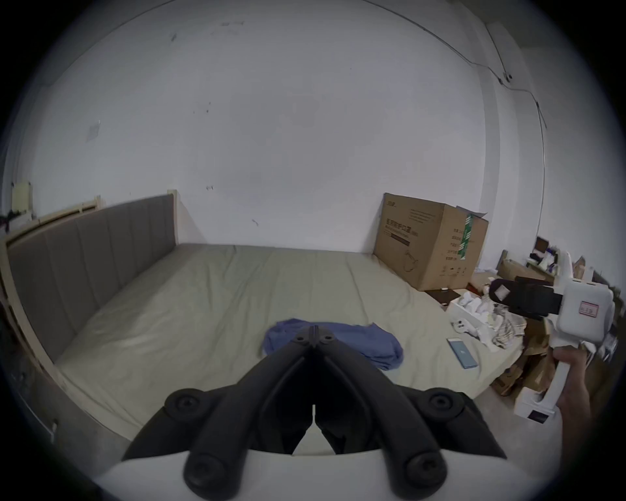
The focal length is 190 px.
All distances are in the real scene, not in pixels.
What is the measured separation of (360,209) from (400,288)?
662 millimetres

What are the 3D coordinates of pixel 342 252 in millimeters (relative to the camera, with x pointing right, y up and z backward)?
(218, -12, -1346)

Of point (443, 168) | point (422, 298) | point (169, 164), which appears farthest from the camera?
point (443, 168)

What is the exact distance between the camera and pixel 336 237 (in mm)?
1356

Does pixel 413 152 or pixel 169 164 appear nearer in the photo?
pixel 169 164

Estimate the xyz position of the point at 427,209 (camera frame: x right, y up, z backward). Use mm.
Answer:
(633, 231, -884)

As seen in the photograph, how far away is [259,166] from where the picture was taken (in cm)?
108.2

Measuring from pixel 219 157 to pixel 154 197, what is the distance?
483 mm

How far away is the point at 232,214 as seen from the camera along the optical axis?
115.1 centimetres

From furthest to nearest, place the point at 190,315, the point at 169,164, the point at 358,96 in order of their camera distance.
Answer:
the point at 358,96, the point at 169,164, the point at 190,315

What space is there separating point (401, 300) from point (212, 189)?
1284 millimetres

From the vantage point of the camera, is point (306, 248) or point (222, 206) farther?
point (306, 248)

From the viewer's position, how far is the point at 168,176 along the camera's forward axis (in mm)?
952

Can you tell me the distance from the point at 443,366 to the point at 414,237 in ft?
2.46

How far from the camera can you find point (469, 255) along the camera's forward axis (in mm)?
906

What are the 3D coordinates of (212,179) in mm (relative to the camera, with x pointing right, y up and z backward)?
(-660, 468, -1043)

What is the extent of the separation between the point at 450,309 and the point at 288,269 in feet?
2.77

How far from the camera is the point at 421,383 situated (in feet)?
1.22

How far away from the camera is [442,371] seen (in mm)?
399

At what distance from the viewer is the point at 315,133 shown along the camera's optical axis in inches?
42.18

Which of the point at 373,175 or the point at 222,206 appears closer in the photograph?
the point at 222,206

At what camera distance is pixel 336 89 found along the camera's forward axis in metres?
0.97

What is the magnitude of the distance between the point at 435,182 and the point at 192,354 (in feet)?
6.33
